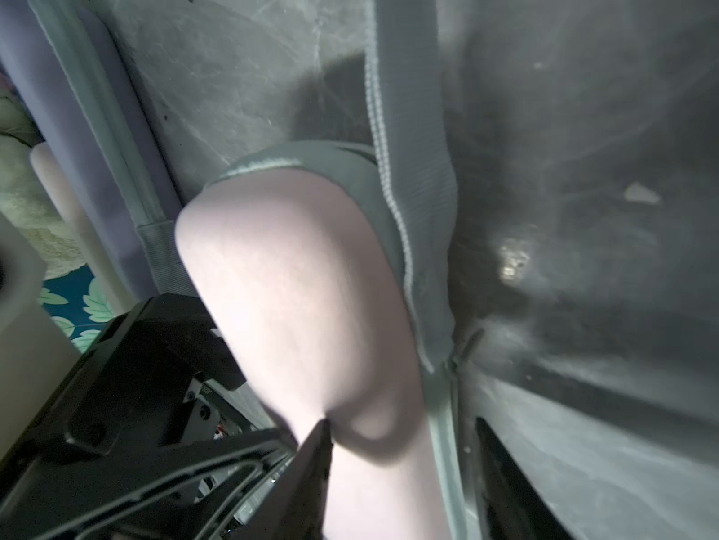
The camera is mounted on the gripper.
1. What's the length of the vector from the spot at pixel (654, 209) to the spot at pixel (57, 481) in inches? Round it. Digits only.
7
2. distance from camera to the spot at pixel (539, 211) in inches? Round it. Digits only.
3
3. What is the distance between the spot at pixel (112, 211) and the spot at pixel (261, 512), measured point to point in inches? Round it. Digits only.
8
